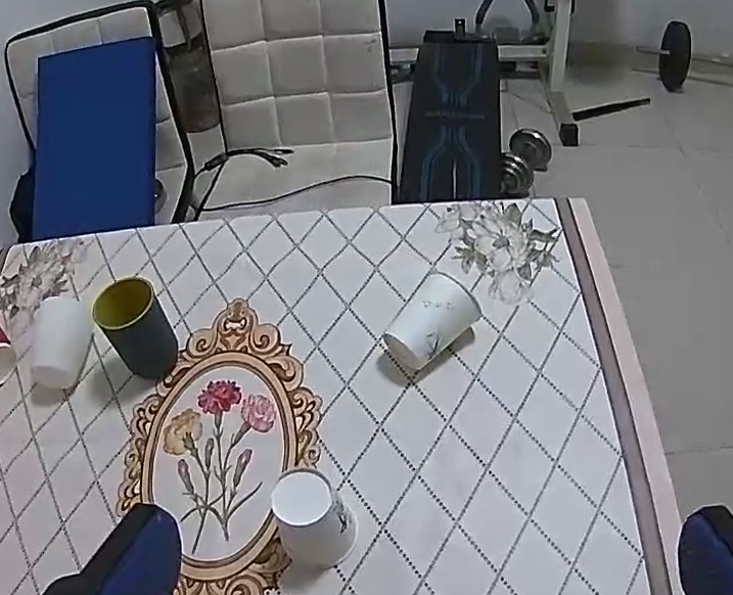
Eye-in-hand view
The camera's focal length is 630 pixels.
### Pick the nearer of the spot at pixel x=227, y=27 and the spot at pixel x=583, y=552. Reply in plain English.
Should be the spot at pixel x=583, y=552.

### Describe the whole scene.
Several cups stand or lie on a table with a diamond-lined, floral cover. Behind the table are two pale padded chairs, one with a blue panel leaning on it and another with a black cable. Exercise equipment sits on the tiled floor in the background.

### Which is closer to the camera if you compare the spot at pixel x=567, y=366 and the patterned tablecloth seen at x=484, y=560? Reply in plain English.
The patterned tablecloth seen at x=484, y=560 is closer to the camera.

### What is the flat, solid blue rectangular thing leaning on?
A padded, light-coloured chair

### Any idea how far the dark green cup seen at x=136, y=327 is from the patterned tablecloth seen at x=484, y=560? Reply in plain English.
roughly 425mm

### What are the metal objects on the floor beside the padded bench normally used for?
Strength training

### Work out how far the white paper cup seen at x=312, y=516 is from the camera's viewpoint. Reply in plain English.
Depth: 498mm.

